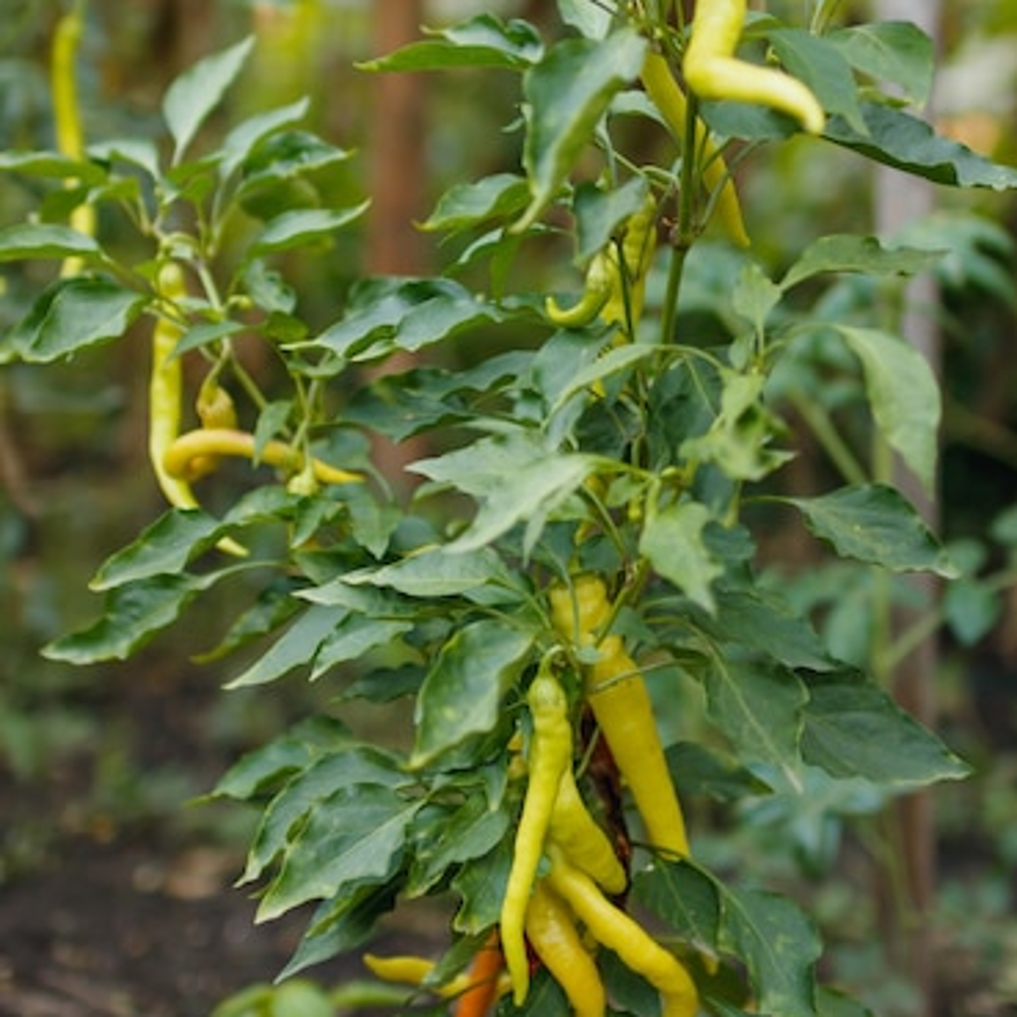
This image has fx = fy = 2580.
Relative to the camera, the yellow chili pepper near (533,819) sits at a depth of 0.91 m.
The camera is separated from the broad green leaf near (924,152) by 0.94 m.
Taking its longest dimension, the yellow chili pepper near (533,819) measures about 0.12 m.
